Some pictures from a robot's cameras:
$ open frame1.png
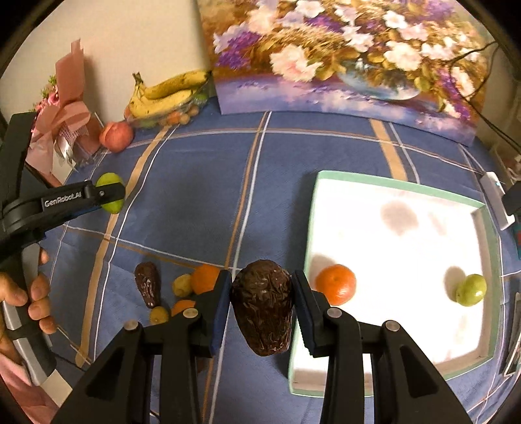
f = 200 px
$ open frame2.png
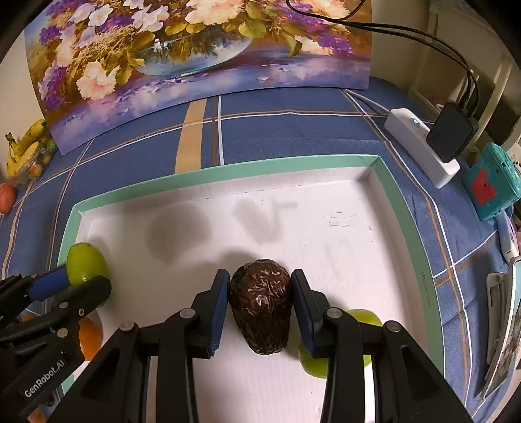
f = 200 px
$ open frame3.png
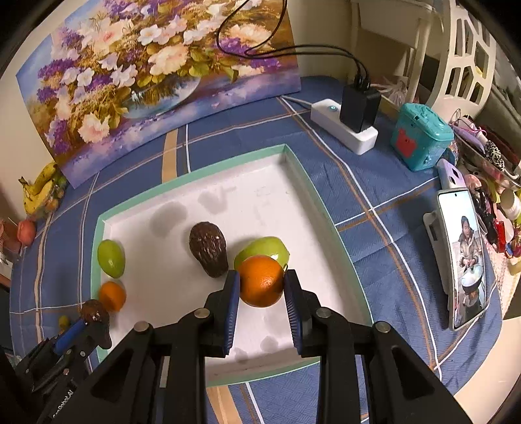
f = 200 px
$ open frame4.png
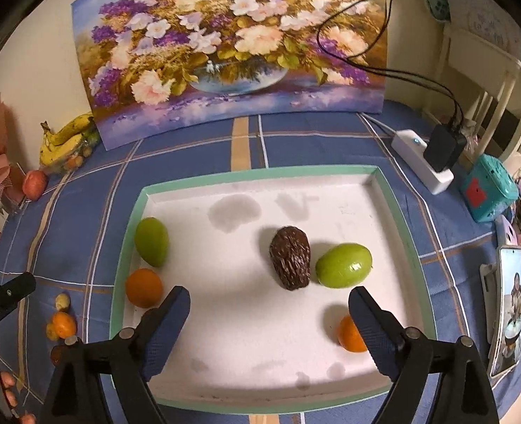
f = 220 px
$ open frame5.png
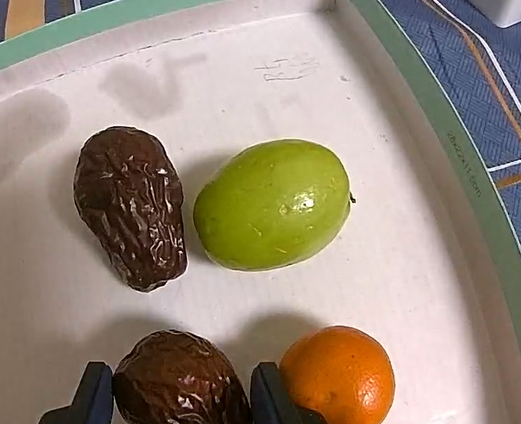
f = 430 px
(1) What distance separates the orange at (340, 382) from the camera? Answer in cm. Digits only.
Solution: 10.6
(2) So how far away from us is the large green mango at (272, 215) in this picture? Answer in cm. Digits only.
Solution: 12.3
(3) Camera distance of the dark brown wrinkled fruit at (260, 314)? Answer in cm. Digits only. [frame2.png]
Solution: 9.2
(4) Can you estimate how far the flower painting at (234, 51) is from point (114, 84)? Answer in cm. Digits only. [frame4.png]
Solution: 23.4
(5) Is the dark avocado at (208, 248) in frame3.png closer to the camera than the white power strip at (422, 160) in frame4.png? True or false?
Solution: true
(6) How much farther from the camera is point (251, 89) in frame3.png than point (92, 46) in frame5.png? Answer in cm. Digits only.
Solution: 14.6
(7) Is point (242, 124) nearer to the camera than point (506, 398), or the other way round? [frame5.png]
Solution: point (506, 398)
